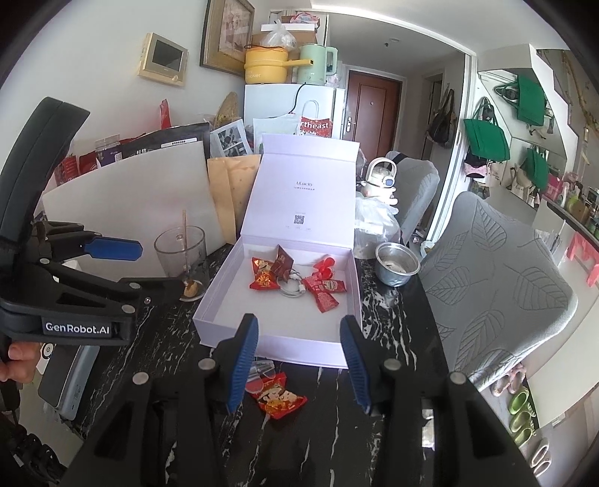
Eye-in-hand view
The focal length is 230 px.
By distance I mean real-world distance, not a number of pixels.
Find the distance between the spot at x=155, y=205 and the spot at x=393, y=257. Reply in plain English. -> It comes to 0.494 m.
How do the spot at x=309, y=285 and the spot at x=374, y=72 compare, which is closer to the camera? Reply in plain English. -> Going with the spot at x=309, y=285.
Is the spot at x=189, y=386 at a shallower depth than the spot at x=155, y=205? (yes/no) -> Yes.
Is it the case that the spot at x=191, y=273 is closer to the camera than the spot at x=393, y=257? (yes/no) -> Yes.
